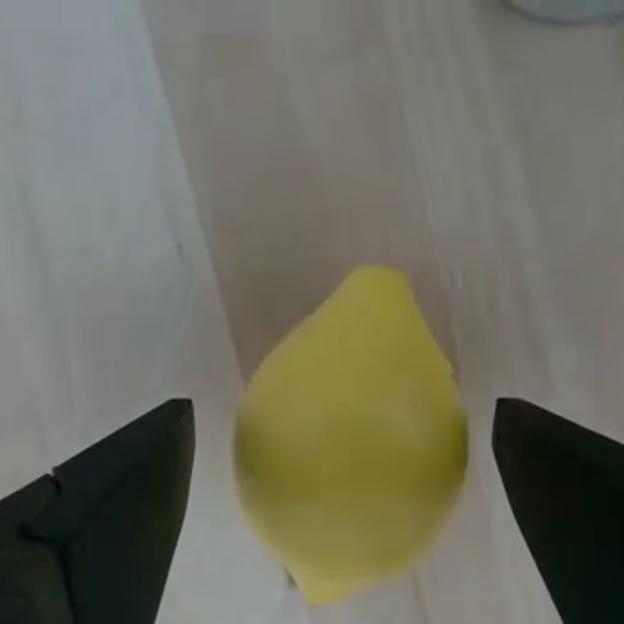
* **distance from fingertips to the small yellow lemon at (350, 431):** 0.7 inches
